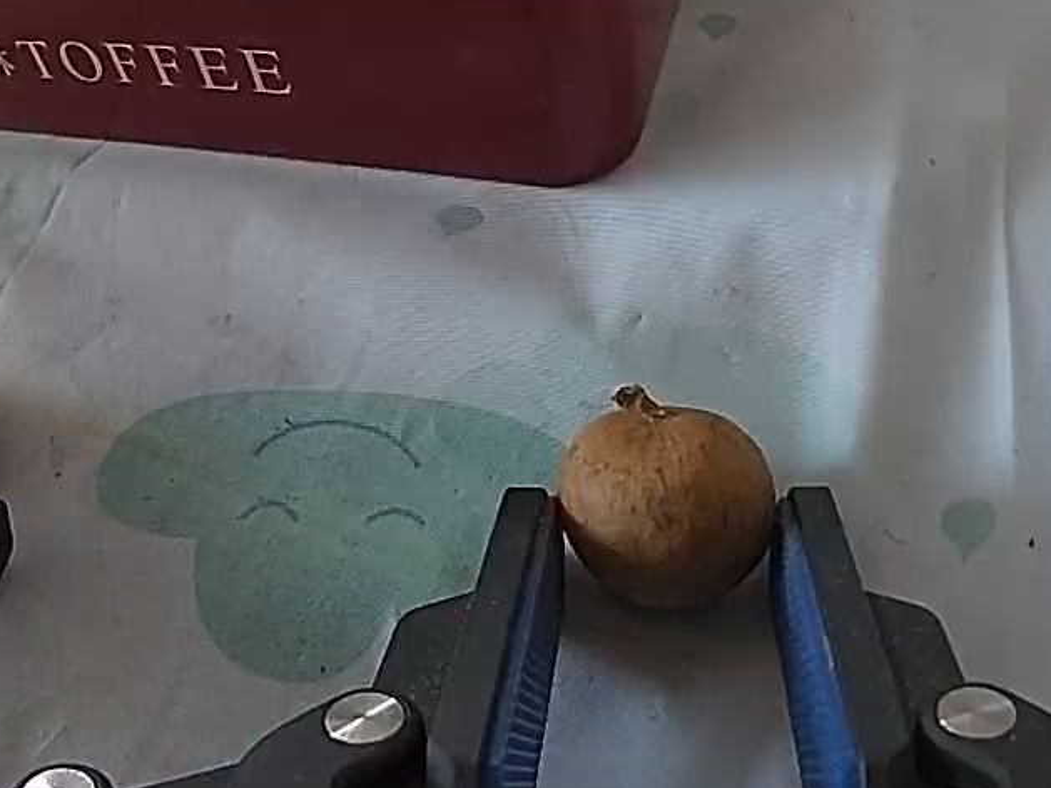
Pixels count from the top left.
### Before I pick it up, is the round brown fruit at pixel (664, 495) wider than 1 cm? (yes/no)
yes

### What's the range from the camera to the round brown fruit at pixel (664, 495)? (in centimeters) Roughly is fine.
around 11 cm

